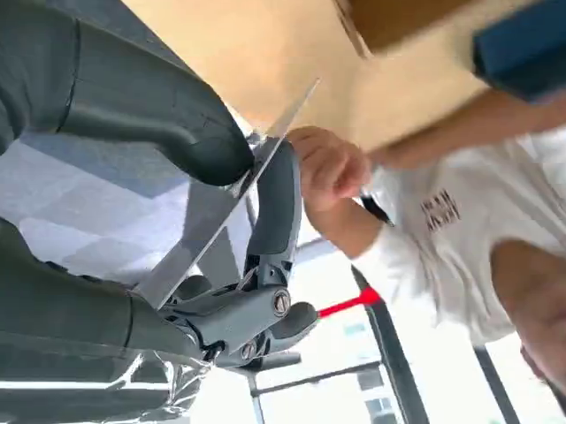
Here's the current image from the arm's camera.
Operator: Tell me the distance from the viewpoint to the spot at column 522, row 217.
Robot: 67.2 centimeters
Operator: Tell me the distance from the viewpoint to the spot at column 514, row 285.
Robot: 64.2 centimeters
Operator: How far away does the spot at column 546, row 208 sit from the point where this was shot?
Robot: 65.0 centimeters
